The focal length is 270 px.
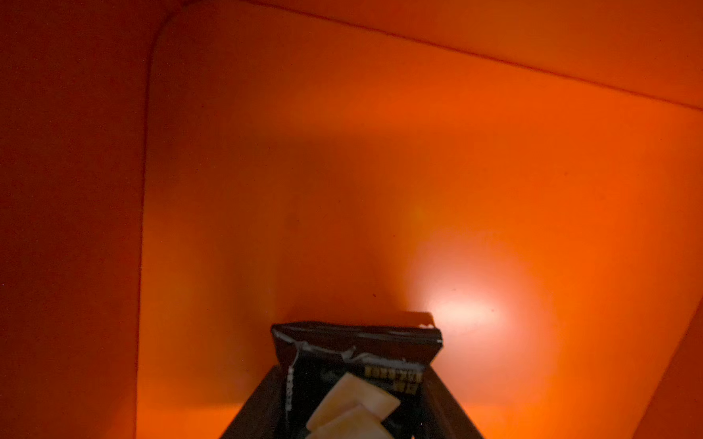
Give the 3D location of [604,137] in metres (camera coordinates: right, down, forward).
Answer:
(0.072, -0.022, 0.079)

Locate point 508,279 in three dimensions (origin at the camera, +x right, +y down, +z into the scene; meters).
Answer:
(0.050, 0.018, 0.087)

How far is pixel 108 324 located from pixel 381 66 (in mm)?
102

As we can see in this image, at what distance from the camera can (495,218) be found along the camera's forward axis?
83 millimetres

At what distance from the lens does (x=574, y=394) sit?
96mm

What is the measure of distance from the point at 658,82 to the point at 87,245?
150 mm

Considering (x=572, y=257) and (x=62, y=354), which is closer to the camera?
(x=62, y=354)

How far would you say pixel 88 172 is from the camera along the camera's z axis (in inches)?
2.36

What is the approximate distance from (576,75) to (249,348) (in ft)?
0.413

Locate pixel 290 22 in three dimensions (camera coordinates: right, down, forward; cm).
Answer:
(-1.7, -5.0, 7.2)

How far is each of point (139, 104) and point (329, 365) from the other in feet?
0.282

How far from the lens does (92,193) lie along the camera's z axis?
0.203 ft

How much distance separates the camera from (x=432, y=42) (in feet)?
0.241

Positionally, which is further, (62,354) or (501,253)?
(501,253)

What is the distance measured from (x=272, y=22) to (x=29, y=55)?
49 mm

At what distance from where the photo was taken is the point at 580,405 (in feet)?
0.318

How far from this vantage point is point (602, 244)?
0.085 m

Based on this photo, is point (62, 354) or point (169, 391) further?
point (169, 391)

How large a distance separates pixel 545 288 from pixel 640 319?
1.35 inches

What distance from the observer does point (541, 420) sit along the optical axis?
0.098m

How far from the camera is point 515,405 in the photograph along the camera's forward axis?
9.7cm
